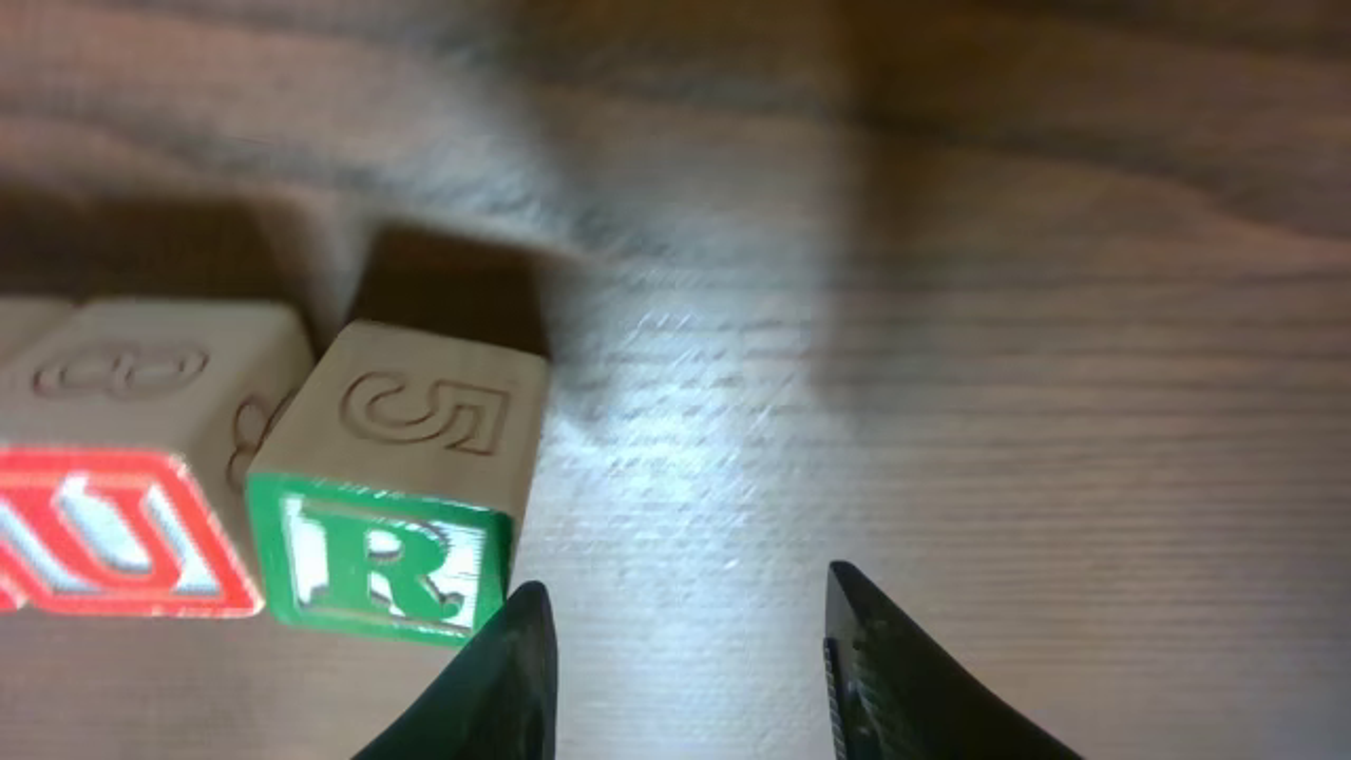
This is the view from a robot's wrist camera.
Planning a pinch grasp on the cube at pixel x=391, y=471: how wide is it, in cm? -> 3.1
Estimate the distance between the camera and the cube at pixel x=391, y=471. Report lengths in cm. -> 8.0
